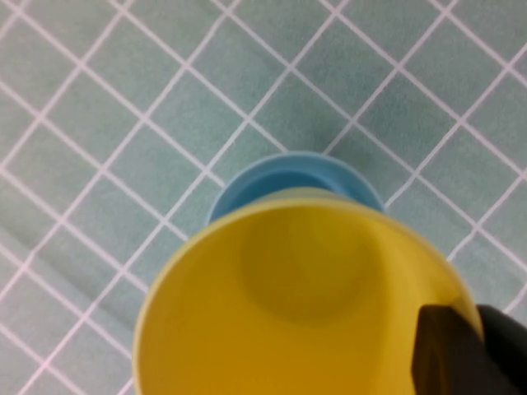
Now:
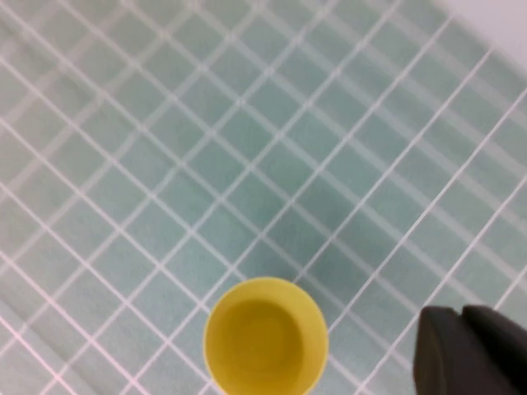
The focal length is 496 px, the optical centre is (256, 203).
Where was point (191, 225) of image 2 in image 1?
[182, 59]
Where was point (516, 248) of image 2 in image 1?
out of view
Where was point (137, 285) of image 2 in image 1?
[116, 147]
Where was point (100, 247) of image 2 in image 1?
[57, 95]
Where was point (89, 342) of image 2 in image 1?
[62, 224]
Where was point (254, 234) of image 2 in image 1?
[275, 69]
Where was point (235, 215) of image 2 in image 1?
[246, 39]
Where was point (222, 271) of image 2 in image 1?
[232, 126]
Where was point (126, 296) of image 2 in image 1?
[102, 163]
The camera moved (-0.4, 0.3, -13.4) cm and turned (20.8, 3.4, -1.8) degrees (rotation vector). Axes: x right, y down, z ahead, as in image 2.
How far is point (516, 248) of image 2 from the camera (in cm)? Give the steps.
Same point in image 1: out of view, so can't triangulate
Estimated depth ~ 46.0 cm
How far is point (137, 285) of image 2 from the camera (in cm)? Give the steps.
Same point in image 1: (116, 147)
Lens distortion: small
Without the rotation = (116, 147) rotated by (-20.8, -3.4, 1.8) degrees = (79, 326)
Shift in x = 79 - 137 = -58 px
Pixels from centre = 79 - 256 = -177 px
Depth = (focal length * move right - pixels from centre * move ahead) / shift = (496 * (-0.4) - (-177) * (-13.4)) / (-58) = (-198.4 - 2371.8) / (-58) = -2570.2 / (-58) = 44.3 cm
